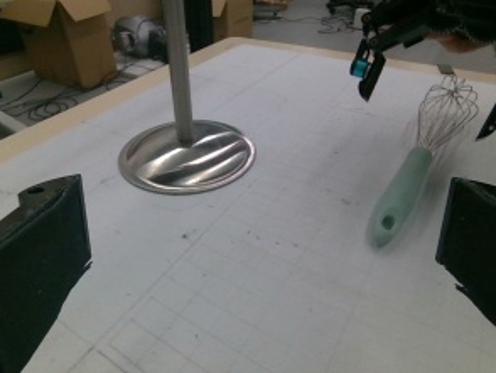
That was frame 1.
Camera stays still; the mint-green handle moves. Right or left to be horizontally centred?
left

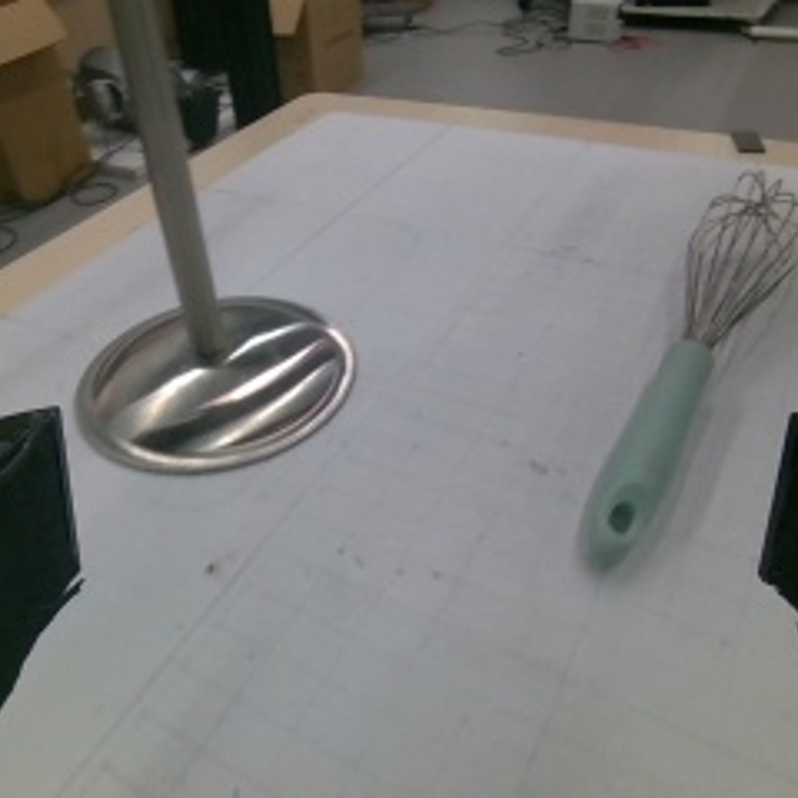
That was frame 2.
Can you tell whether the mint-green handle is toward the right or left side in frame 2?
right

